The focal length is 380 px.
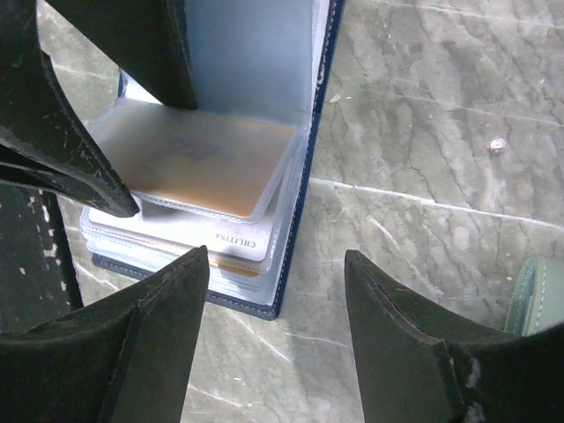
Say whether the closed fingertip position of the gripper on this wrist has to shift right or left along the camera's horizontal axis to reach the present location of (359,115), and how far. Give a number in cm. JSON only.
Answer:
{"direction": "right", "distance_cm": 3.7}

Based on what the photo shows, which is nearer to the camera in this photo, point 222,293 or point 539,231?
point 539,231

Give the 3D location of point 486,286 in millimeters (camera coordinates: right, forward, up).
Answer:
(88, 161, -32)

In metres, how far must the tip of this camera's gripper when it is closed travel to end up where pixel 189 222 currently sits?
0.038

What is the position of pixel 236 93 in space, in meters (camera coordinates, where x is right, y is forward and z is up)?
(-0.019, 0.160, 0.049)

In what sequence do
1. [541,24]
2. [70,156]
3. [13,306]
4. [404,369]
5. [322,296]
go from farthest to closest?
1. [13,306]
2. [322,296]
3. [541,24]
4. [70,156]
5. [404,369]

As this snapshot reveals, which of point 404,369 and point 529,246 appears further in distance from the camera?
point 529,246

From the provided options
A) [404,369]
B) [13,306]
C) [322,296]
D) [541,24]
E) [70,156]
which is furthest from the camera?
[13,306]

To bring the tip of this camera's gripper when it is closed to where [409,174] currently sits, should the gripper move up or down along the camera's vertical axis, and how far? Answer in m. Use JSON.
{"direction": "up", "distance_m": 0.034}

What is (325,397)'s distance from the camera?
190 millimetres

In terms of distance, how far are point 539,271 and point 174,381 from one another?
13.1 centimetres

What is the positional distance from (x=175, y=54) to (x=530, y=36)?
135 mm

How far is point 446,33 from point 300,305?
0.442 feet

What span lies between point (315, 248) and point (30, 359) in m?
0.139

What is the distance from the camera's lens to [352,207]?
0.172m

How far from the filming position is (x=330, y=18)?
0.514ft

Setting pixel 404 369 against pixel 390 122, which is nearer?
pixel 404 369

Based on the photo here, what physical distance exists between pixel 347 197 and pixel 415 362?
11.2 centimetres

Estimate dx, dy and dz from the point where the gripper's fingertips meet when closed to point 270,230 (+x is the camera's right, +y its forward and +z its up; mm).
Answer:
(-1, 4, 10)

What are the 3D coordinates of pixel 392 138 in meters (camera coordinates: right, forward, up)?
(0.047, 0.163, 0.031)

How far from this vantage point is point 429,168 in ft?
0.526

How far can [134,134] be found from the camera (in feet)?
0.529

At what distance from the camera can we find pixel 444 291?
6.55 inches

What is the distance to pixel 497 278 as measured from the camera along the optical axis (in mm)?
160

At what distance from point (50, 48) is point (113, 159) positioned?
10.0 cm

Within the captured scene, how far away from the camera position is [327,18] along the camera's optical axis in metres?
0.154

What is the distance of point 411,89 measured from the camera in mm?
158
